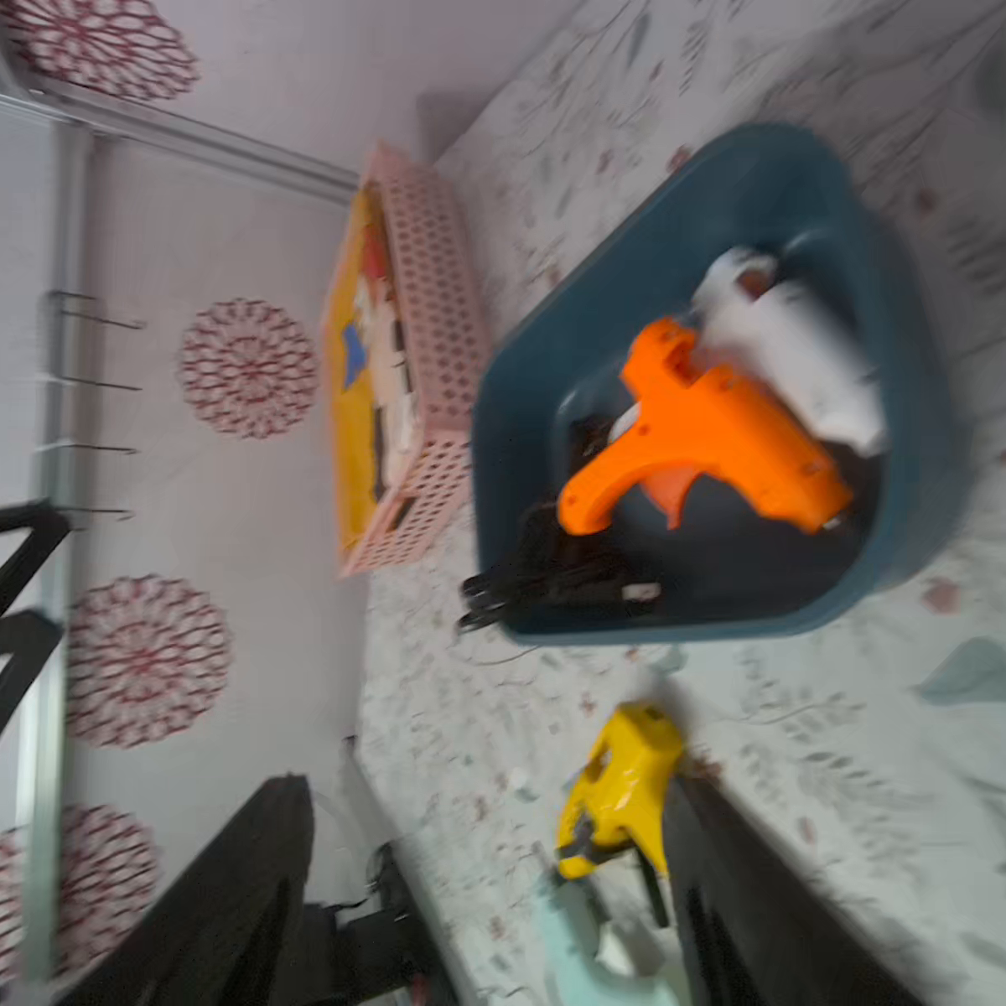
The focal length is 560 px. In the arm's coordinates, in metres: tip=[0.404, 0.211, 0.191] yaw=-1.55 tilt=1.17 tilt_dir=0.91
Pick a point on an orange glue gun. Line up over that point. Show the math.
Orange glue gun: at (712, 424)
Where the gripper would land: (979, 710)
Gap right in the image ≈ -0.059 m
Gap up in the image ≈ 0.095 m
Image right, in the arm's axes = (cos(yaw), sin(yaw)) = (cos(-1.55), sin(-1.55)) = (0.021, -1.000)
Image up, in the arm's axes = (-sin(yaw), cos(yaw)) = (1.000, 0.021)
Move = gap right × image right + gap up × image up = -0.059 × (0.021, -1.000) + 0.095 × (1.000, 0.021) = (0.094, 0.061) m
Target = tip + move = (0.404, 0.211) + (0.094, 0.061) = (0.498, 0.272) m
Length of the move = √(0.094² + 0.061²) = 0.112 m
Lined up to begin with (within 0.02 m)? 0.112 ≥ 0.02, so no
